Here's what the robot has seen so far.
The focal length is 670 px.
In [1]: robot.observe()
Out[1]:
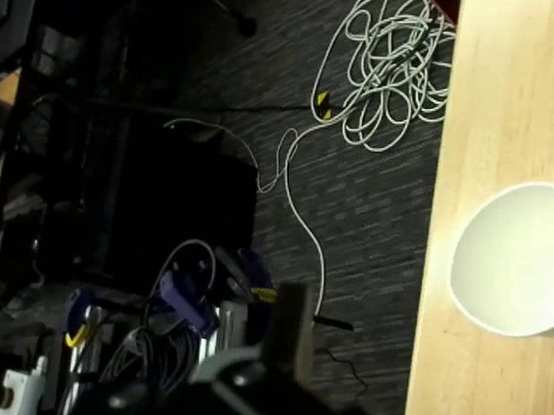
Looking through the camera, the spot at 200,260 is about 0.9 m away.
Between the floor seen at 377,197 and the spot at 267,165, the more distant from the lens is the spot at 267,165.
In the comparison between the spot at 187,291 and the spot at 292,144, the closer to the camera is the spot at 187,291.
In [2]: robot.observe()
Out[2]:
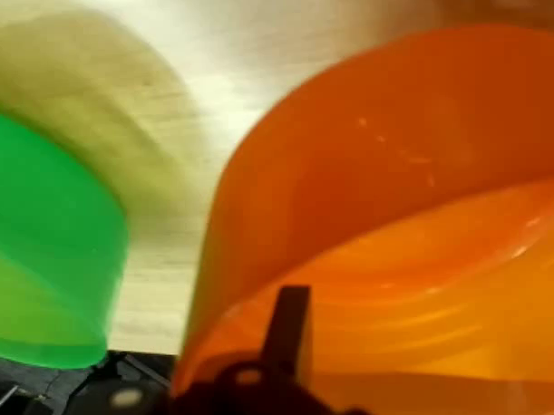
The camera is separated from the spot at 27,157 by 0.2 m.
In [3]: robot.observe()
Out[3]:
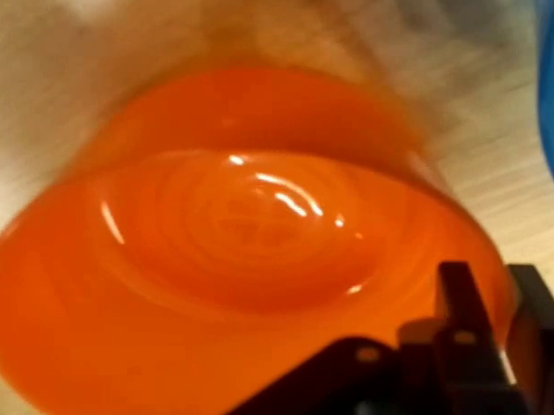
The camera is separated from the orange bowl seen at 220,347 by 0.2 m.
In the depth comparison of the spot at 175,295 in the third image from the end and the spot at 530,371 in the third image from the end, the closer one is the spot at 530,371 in the third image from the end.
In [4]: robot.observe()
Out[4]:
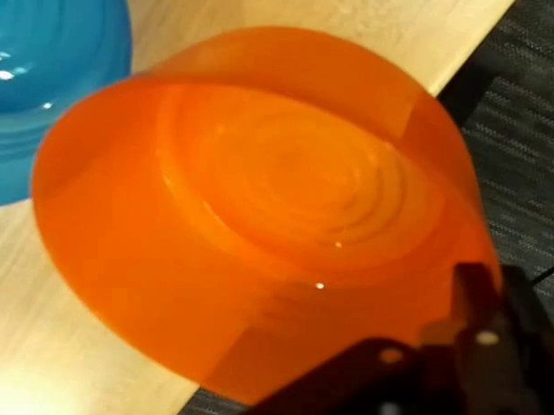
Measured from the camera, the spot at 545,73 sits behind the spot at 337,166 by 1.1 m.
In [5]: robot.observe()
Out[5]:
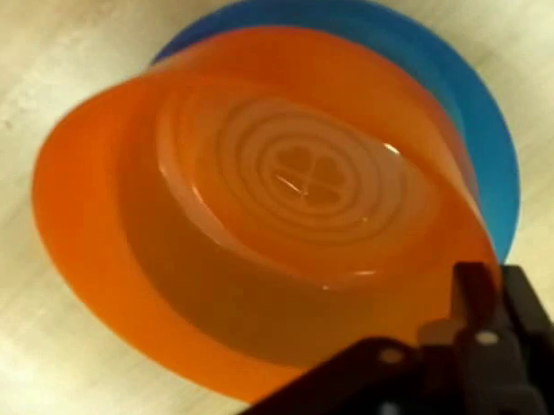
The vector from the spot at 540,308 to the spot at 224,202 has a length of 0.1 m.
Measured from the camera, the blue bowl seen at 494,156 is 0.2 m away.
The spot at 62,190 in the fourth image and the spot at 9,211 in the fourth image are 0.1 m apart.
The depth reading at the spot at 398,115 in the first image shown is 2.0 m.
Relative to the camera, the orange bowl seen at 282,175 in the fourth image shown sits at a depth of 0.2 m.
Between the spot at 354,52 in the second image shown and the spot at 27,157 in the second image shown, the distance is 0.1 m.
